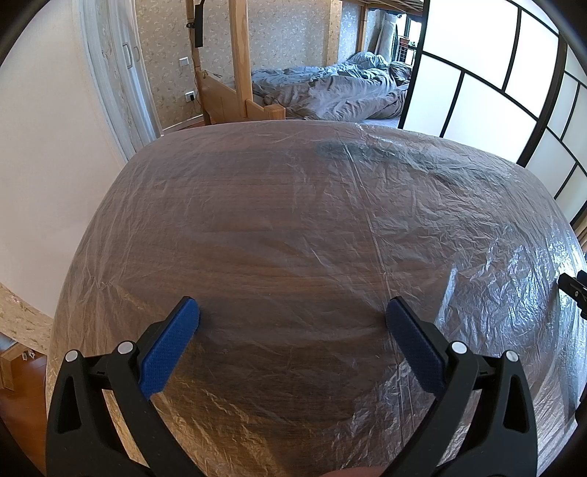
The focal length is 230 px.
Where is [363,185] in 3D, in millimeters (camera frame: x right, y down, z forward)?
(56, -43, 167)

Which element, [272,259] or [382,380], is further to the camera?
[272,259]

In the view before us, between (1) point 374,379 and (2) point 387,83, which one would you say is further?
(2) point 387,83

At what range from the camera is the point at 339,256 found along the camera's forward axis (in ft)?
0.430

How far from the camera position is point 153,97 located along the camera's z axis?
1.582 m

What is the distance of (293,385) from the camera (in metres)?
0.090

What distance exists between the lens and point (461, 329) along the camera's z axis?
10.1cm

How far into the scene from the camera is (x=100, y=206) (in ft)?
0.522

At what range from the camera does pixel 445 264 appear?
0.127 m

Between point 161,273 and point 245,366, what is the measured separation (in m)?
0.077

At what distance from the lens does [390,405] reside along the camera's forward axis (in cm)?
8.1

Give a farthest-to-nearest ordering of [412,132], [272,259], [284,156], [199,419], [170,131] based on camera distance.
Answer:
[170,131]
[412,132]
[284,156]
[272,259]
[199,419]

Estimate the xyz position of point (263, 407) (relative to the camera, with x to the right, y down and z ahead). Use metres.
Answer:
(-0.013, 0.077, 0.083)

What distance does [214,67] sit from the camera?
1.687 meters

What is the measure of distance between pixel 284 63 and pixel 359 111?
5.403 feet

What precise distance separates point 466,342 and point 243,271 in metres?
0.144

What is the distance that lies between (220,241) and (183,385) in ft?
0.291

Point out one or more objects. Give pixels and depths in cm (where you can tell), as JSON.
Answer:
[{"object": "white wall", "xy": [44, 147]}, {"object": "wooden table", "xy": [294, 228], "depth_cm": 14.3}, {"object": "grey duvet", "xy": [330, 88], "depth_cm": 124.6}]
